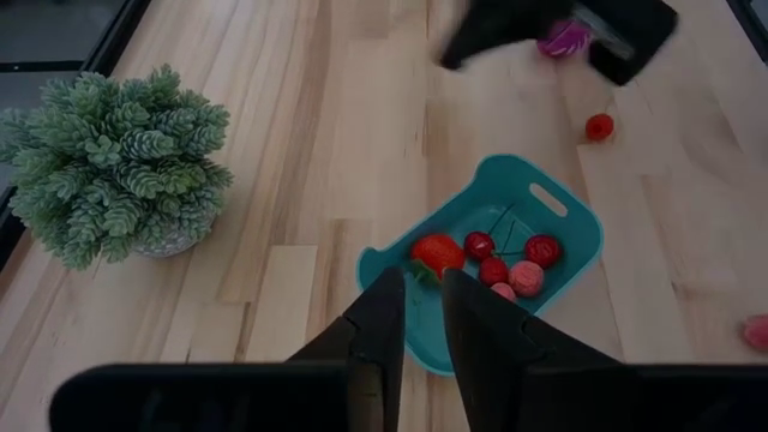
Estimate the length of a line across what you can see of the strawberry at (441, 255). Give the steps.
Real size ≈ 3.7 cm
Edges: (415, 263), (462, 249)
Size in the image = √((462 − 415)² + (263 − 249)²) = 49 px
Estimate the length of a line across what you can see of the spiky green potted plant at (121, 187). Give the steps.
Real size ≈ 11.5 cm
Edges: (105, 79), (131, 251)
Size in the image = √((131 − 105)² + (251 − 79)²) = 174 px
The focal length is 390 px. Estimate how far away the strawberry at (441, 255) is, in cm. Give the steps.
Depth = focal length × real size ÷ size in the image = 390 × 3.7 ÷ 49 = 29.4 cm
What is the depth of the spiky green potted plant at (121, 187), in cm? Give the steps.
Depth = focal length × real size ÷ size in the image = 390 × 11.5 ÷ 174 = 25.8 cm
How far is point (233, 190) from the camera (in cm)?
36.5
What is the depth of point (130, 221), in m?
0.24
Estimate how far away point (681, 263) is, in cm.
29.8
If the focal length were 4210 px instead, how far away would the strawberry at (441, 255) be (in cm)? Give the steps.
Depth = focal length × real size ÷ size in the image = 4210 × 3.7 ÷ 49 = 317.9 cm
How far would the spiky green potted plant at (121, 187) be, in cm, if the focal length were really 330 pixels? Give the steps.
Depth = focal length × real size ÷ size in the image = 330 × 11.5 ÷ 174 = 21.8 cm
